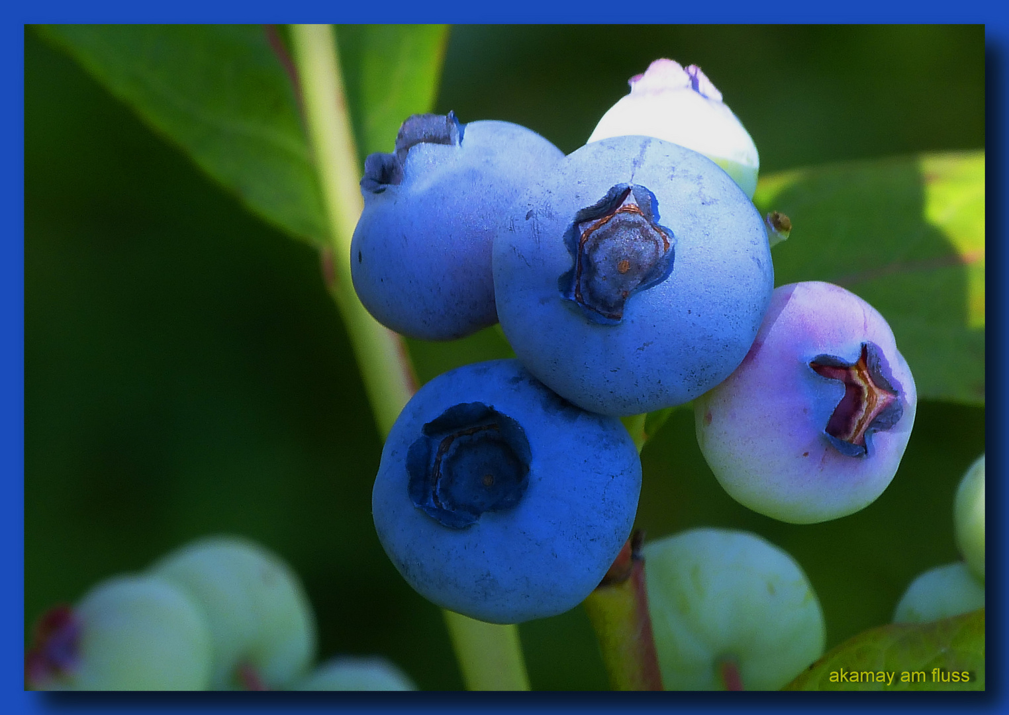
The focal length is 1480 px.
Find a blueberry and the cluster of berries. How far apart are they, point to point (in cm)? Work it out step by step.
Blueberry: at (633, 275), depth ≈ 6.8 cm
Cluster of berries: at (604, 347), depth ≈ 6.9 cm
Difference across the image ≈ 0.4 cm
Depth difference = 6.9 − 6.8 = 0.1 cm
Straight-line distance = √(difference across the image² + depth difference²) = √(0.4² + 0.1²) = 0.4 cm
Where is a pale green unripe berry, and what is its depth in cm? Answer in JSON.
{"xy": [729, 609], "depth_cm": 8.7}
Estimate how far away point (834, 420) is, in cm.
7.2
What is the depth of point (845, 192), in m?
0.11
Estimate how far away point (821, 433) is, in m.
0.07
